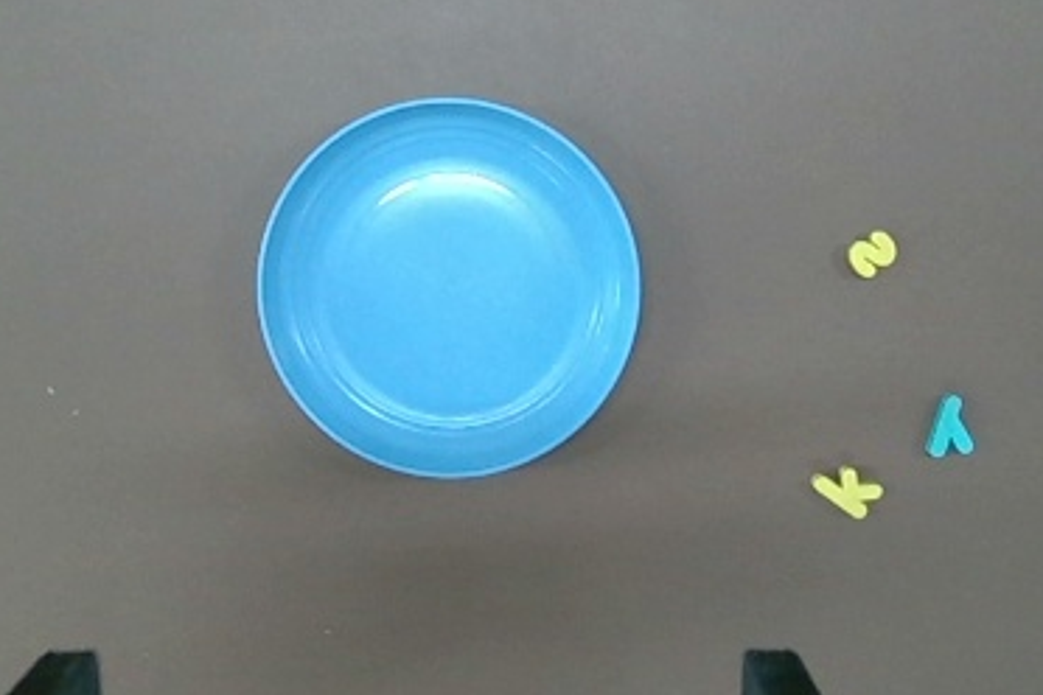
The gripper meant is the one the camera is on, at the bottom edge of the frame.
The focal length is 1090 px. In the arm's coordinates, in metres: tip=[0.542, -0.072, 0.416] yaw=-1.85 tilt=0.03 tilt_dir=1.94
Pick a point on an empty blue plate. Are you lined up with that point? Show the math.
Empty blue plate: pixel (450, 287)
Spot straight below the gripper: (496, 296)
Error right in the picture: about -0.024 m
Error up in the picture: about 0.005 m
Picture right, in the arm's axes = (cos(yaw), sin(yaw)) = (cos(-1.85), sin(-1.85)) = (-0.276, -0.961)
Picture up, in the arm's axes = (-sin(yaw), cos(yaw)) = (0.961, -0.276)
Move = error right * picture right + error up * picture up = -0.024 * (-0.276, -0.961) + 0.005 * (0.961, -0.276) = (0.011, 0.022) m
New position = tip + move = (0.542, -0.072) + (0.011, 0.022) = (0.553, -0.050) m
Distance to move = sqrt(0.011^2 + 0.022^2) = 0.025 m
Lined up (within 0.02 m)? 0.025 >= 0.02, so no
